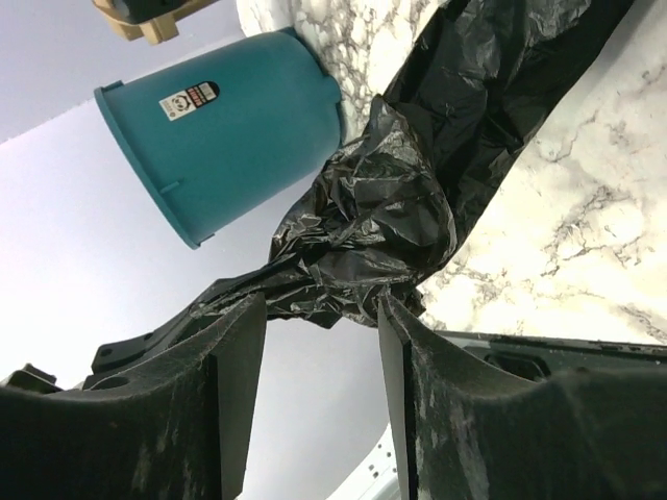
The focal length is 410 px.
Question: which way to slide the sticker so it lines up with the gripper, left or right in the photo?
Answer: Right

Question: Is the claw hovering to the left of the trash bin located at (221, 129)?
Answer: No

Question: Moving forward 510 millimeters, would the gripper's fingertips go farther than the sticker?
Answer: Yes

